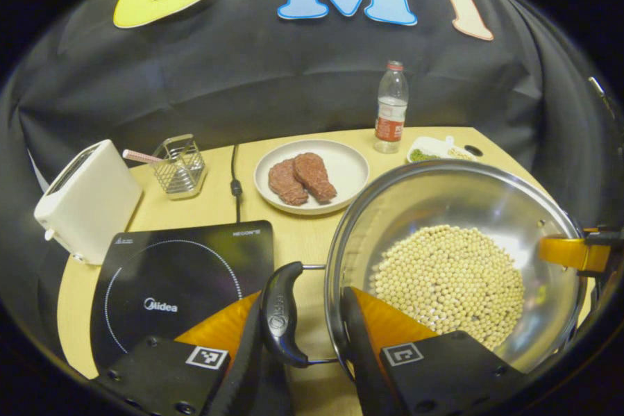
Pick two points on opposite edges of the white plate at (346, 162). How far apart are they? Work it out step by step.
Real size ≈ 20.3 cm
Edge pixels: (254, 177), (368, 177)
Size in the image = 368 - 254 = 114 px
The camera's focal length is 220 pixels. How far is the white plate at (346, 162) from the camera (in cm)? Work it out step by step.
Distance = focal length * real size / size in the image = 220 * 20.3 / 114 = 39.2 cm
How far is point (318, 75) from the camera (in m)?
0.449
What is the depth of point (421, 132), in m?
0.518
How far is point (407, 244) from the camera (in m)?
0.210
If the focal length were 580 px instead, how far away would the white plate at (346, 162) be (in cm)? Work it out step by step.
Distance = focal length * real size / size in the image = 580 * 20.3 / 114 = 103.3 cm
